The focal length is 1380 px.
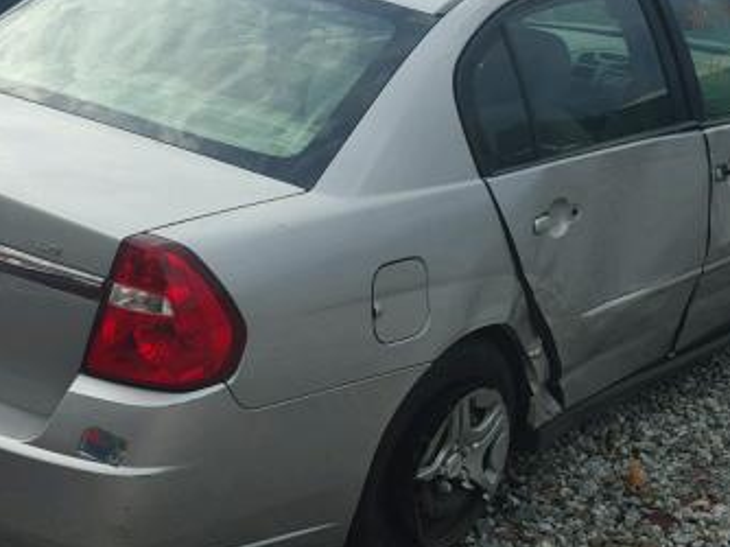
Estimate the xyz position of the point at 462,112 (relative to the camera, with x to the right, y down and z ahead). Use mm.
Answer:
(238, -393, 3368)

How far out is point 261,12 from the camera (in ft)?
11.9

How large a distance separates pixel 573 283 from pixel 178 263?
1.35 meters

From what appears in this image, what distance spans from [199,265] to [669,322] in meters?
1.98

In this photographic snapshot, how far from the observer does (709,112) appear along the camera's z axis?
4.30 m

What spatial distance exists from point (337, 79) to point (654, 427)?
1.81 m

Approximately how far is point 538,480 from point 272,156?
4.84 ft

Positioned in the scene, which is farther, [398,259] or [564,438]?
[564,438]

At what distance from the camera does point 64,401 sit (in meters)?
2.74

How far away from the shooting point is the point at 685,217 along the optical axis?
13.6 ft

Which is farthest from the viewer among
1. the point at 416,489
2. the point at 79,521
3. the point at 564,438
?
the point at 564,438

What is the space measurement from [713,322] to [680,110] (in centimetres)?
76

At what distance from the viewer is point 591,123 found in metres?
3.82

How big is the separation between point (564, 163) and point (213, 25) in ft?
3.26

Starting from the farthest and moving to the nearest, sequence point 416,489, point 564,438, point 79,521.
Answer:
point 564,438 → point 416,489 → point 79,521

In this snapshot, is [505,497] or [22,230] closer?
[22,230]

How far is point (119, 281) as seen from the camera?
2690mm

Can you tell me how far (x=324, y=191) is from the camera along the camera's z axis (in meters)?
3.02

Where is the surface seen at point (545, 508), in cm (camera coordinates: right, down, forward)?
(50, 65, 391)

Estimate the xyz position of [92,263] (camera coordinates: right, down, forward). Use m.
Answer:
(-0.53, -0.02, 2.71)

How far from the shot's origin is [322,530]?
3108 millimetres

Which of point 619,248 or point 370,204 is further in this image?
point 619,248

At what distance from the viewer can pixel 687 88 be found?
13.9 ft
